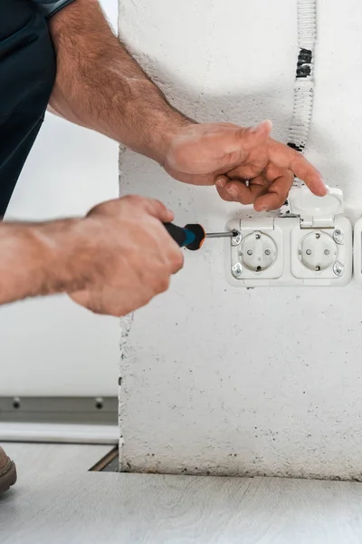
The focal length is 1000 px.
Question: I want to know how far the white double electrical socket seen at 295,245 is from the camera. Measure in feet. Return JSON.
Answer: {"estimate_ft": 4.0}

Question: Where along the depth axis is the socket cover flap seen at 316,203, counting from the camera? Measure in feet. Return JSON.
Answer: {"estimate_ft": 3.9}

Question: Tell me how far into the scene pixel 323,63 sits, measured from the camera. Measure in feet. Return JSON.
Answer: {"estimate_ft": 4.0}

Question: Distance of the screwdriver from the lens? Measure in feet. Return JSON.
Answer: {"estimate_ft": 3.6}

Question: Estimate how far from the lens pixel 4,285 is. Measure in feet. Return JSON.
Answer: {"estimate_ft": 3.0}

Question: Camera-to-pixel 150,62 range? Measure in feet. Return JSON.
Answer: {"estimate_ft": 4.2}

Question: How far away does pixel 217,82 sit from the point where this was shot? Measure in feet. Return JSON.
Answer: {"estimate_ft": 4.1}

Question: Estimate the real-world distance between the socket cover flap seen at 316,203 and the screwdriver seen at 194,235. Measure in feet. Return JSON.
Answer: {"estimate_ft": 0.6}

